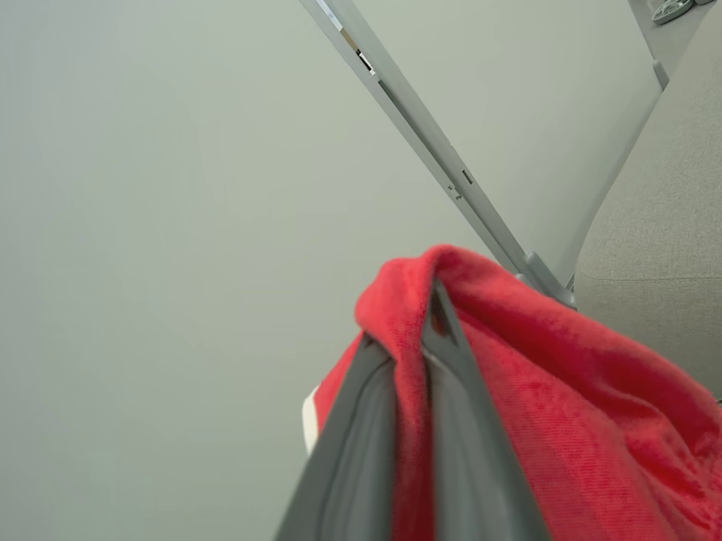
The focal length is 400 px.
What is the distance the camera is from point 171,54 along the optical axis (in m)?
0.579

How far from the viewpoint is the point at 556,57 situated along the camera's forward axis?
96.2cm

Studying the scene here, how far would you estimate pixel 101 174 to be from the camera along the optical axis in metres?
0.542

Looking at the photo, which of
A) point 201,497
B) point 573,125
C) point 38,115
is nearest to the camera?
point 38,115

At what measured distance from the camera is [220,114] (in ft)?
2.009

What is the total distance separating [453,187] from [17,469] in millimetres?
828

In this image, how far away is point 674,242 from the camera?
484 mm

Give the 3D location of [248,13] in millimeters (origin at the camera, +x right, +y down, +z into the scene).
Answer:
(-169, -392, 631)

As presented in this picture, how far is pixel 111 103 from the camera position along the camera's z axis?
54.7cm

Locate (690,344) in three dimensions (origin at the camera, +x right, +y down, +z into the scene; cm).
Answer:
(44.3, 9.9, 47.5)

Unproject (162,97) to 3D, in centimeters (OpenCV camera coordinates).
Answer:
(-27.0, -23.8, 57.5)

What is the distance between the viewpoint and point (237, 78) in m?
0.623

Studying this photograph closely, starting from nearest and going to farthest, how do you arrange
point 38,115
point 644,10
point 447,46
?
1. point 38,115
2. point 447,46
3. point 644,10

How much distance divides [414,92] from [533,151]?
13.55 inches

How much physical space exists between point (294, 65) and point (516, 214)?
1.848 feet

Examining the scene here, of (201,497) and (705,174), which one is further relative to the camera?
(201,497)

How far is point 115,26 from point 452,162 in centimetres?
58.8

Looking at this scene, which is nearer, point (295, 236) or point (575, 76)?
point (295, 236)

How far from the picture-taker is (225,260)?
617mm

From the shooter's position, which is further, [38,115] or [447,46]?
[447,46]

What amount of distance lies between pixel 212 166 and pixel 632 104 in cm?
119.6

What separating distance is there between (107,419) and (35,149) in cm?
35.3

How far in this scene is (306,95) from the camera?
67.8 centimetres
